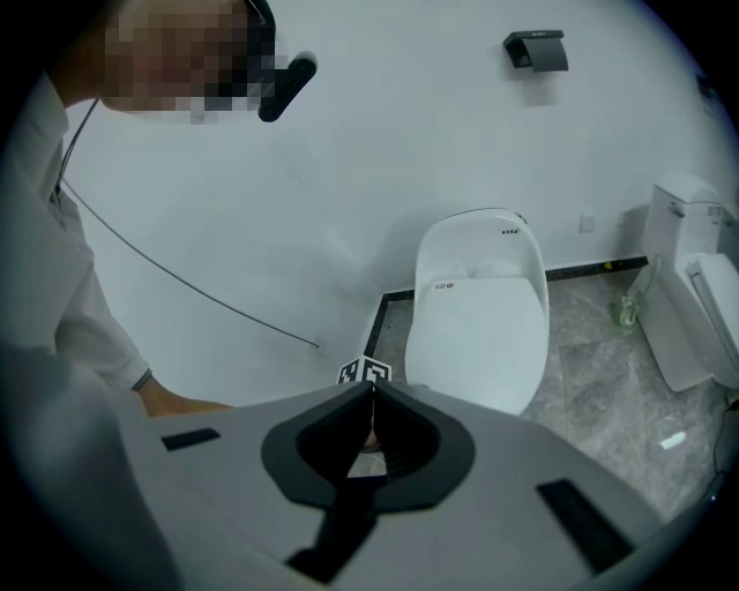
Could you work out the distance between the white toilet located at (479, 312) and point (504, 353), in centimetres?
13.3 cm
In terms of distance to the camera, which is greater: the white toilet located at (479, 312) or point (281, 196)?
point (281, 196)
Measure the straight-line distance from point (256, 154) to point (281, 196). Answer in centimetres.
24.3 cm
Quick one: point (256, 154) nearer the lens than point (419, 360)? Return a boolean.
false
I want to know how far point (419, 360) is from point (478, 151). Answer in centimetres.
75.6 cm
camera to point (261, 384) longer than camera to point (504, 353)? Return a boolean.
true
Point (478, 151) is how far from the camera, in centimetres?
47.4 cm
